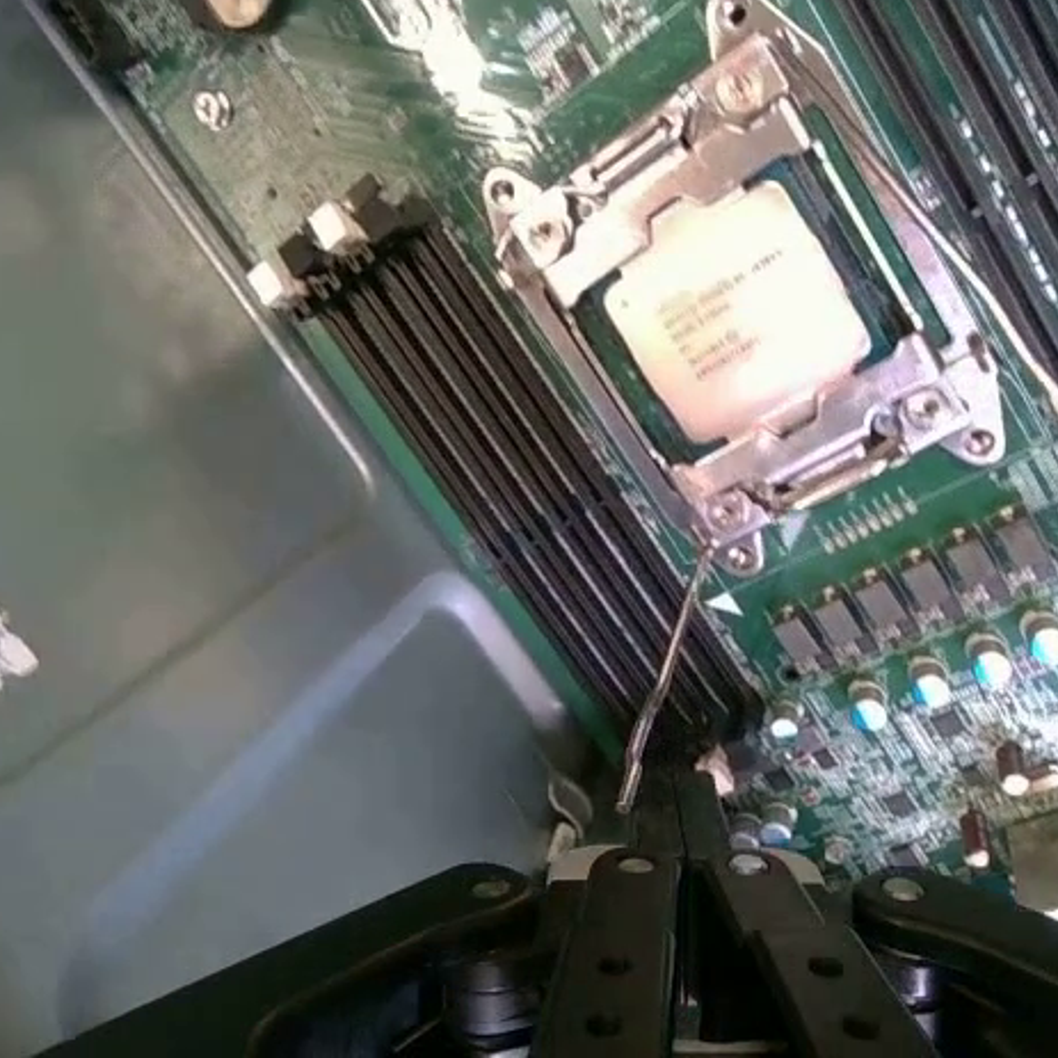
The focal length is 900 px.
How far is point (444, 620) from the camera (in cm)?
22.0
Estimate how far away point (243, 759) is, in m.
0.153
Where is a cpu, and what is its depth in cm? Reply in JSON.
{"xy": [739, 316], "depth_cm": 17.7}
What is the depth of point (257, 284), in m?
0.191
